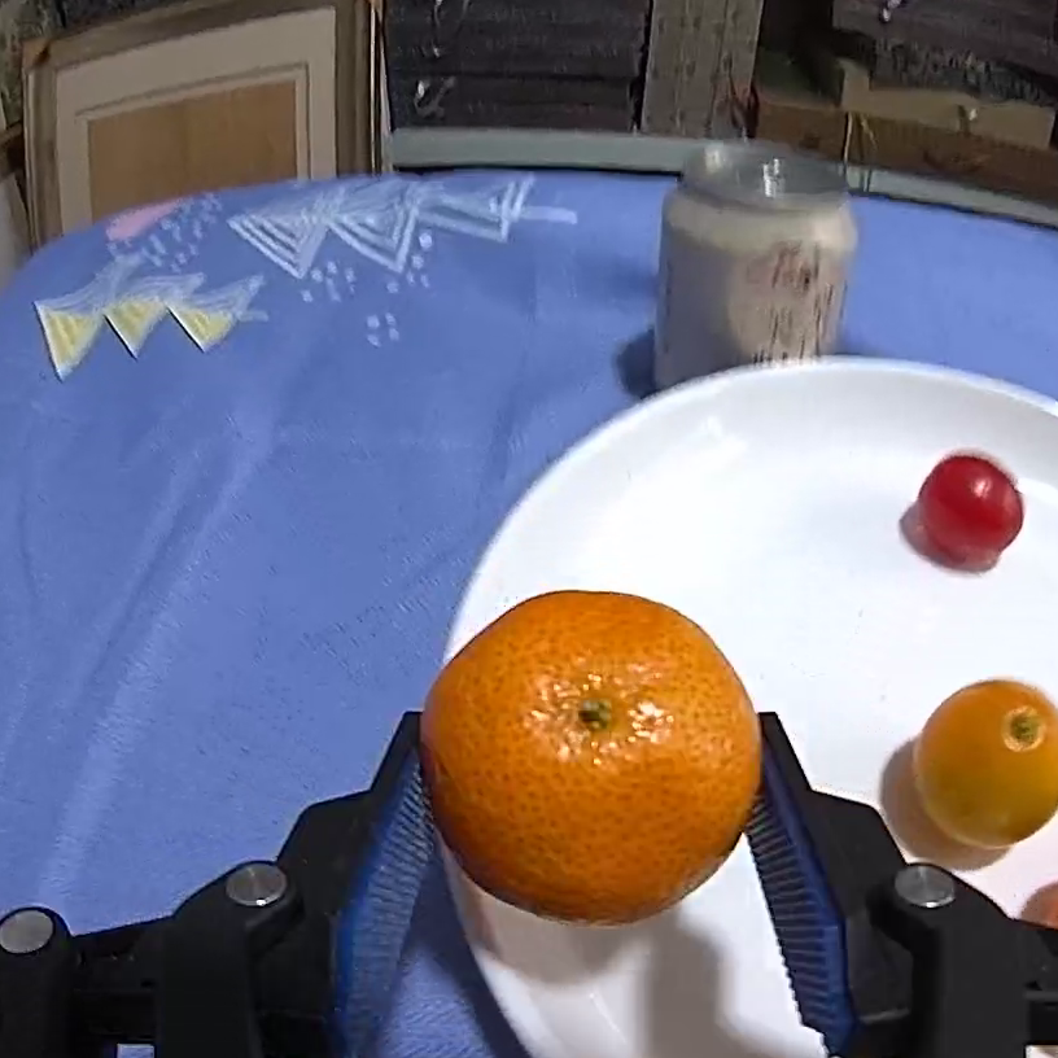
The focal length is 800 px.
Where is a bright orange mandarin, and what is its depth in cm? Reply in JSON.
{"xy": [594, 755], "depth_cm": 9.1}
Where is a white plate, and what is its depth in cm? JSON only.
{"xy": [730, 437], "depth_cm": 23.3}
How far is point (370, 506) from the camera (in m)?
0.247
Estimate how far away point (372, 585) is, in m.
0.225
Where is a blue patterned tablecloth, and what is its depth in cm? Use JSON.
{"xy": [82, 528], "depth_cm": 23.9}
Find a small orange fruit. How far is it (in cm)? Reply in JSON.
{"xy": [996, 761], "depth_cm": 14.3}
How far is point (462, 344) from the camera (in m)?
0.309
